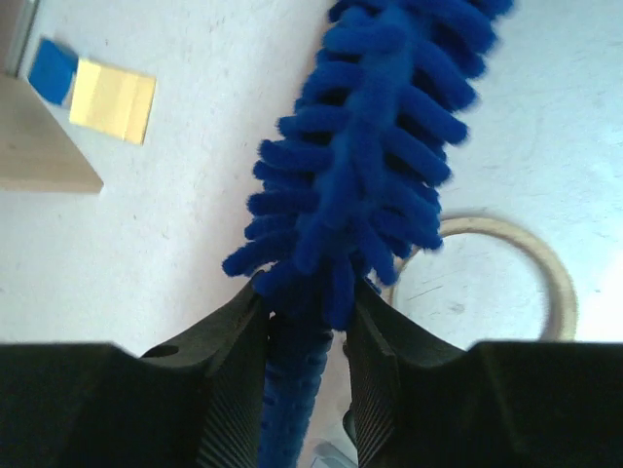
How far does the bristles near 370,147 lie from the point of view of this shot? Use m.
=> ~0.102 m.
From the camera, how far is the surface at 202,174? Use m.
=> ~0.270 m.
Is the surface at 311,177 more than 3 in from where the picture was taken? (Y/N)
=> Y.
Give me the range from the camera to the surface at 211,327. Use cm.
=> ~9.2 cm.
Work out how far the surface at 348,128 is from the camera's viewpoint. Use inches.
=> ~4.1 in.
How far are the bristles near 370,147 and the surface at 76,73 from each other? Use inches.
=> ~12.1 in.
